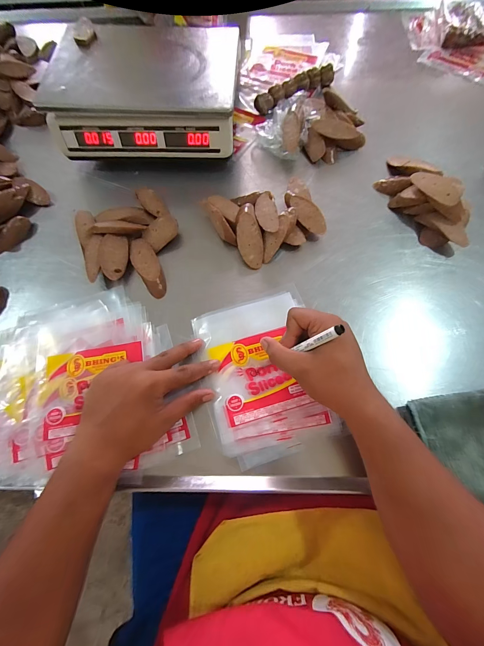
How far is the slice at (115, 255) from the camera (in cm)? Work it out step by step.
Endpoints: (113, 235), (113, 281)
True size ~ 7.3 cm
Size in pixels = 281 - 235 = 46 px
Focal length ~ 280 px
Distance from the camera = focal length * true size / size in pixels = 280 * 7.3 / 46 = 44.4 cm
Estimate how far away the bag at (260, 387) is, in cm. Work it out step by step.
Endpoints: (249, 302), (288, 446)
True size ~ 20.6 cm
Size in pixels = sqrt((288 - 249)**2 + (446 - 302)**2) = 149 px
Distance from the camera = focal length * true size / size in pixels = 280 * 20.6 / 149 = 38.7 cm
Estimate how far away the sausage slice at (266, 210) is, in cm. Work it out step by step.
Endpoints: (260, 193), (272, 233)
True size ~ 6.8 cm
Size in pixels = sqrt((272 - 260)**2 + (233 - 193)**2) = 42 px
Distance from the camera = focal length * true size / size in pixels = 280 * 6.8 / 42 = 45.3 cm
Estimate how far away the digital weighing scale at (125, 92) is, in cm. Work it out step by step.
Endpoints: (34, 96), (236, 95)
True size ~ 37.8 cm
Size in pixels = sqrt((236 - 34)**2 + (96 - 95)**2) = 202 px
Distance from the camera = focal length * true size / size in pixels = 280 * 37.8 / 202 = 52.4 cm
